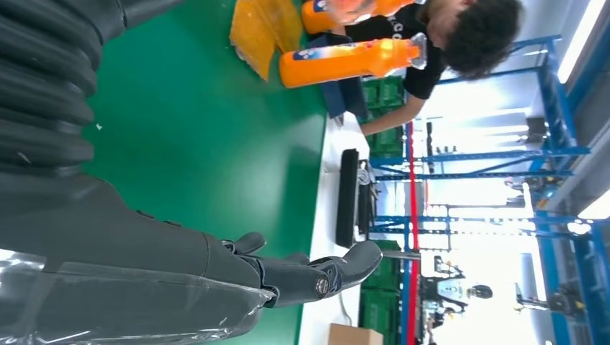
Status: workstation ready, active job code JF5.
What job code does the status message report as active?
The active job code is JF5.

Depth of pixel (264, 322) from the viewer (cm)? Just the number.
56.0

i need the depth for the standing bottle at (346, 60)
Give it in cm. Just the number.
61.0

Depth estimate for pixel (137, 202), please. Give it in cm. Just the number.
34.4

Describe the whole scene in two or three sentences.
The view is turned sideways and shows a green work surface with orange bottles on it, with dark robotic parts in the foreground. A person with dark hair and a dark shirt is near the bottles. Behind them is a bright room with blue metal frames and green bins.

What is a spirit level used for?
A spirit level is used to check whether a surface is perfectly horizontal or vertical.

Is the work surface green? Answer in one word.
Yes

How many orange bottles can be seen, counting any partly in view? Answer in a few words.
Two bottles

